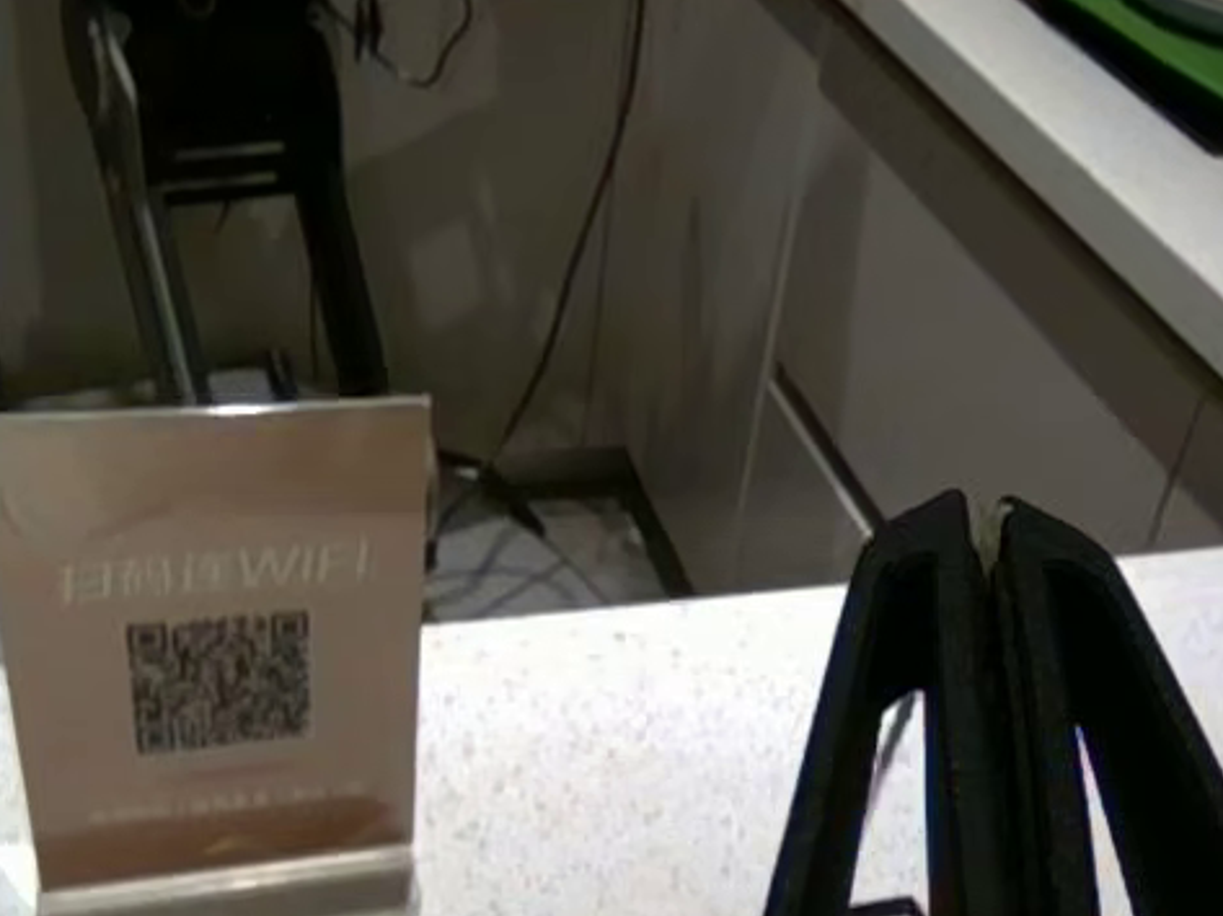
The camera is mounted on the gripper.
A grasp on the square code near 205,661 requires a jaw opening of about 4 cm.
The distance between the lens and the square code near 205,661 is 43 cm.
